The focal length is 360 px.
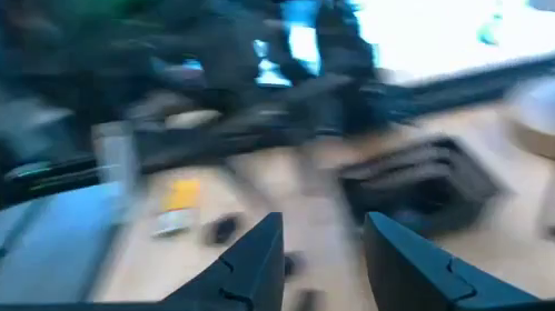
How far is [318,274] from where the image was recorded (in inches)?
14.84

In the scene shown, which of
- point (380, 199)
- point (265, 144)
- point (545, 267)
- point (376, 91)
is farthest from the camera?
point (265, 144)

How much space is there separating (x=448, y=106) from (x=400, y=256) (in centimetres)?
52.6

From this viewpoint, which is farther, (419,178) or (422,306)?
(419,178)

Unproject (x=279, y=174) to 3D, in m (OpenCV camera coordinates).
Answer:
(0.004, 0.028, 0.526)

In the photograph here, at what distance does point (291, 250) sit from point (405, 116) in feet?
0.91

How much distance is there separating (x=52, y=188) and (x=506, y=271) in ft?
2.26

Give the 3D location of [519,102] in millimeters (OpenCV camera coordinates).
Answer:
(318, -69, 456)

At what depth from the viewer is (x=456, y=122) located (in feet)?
1.67

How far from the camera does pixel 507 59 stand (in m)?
0.57

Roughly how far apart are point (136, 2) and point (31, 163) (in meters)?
0.54

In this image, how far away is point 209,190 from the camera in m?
0.54

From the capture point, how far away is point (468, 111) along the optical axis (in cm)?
52.3

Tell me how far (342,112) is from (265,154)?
0.447ft

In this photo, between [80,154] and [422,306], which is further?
[80,154]

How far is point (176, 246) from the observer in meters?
0.47

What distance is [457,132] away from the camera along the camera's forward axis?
494mm

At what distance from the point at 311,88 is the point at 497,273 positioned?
245 mm

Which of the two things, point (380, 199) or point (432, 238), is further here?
point (380, 199)

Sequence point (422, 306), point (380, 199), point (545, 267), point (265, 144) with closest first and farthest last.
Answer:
point (422, 306)
point (545, 267)
point (380, 199)
point (265, 144)

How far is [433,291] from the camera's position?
0.06 metres

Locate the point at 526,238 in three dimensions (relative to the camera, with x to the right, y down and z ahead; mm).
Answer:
(248, 83, 343)

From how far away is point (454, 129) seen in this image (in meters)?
0.50
